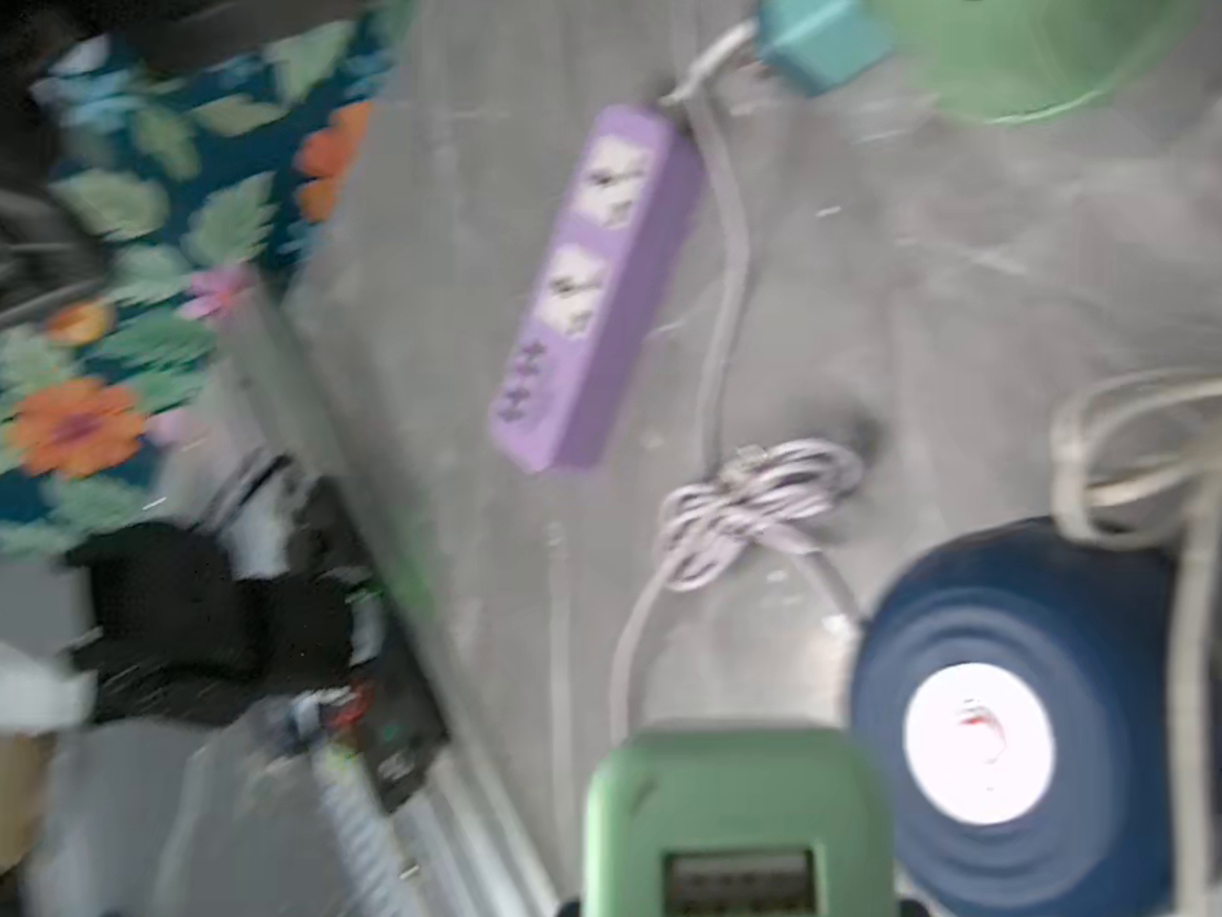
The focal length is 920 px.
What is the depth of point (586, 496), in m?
0.446
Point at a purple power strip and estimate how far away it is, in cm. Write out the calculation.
Location: (597, 297)
Edge pixels: (525, 469), (667, 113)
Apparent span = √((667 - 525)² + (469 - 113)²) = 383 px
Physical span ≈ 16.3 cm
Distance = focal length · physical span / apparent span = 920 · 16.3 / 383 = 39.2 cm
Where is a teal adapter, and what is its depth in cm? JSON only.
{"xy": [821, 33], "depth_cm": 34.3}
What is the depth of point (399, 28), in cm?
68.6
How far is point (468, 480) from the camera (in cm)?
51.1
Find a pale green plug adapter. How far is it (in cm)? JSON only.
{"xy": [734, 881], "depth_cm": 7.8}
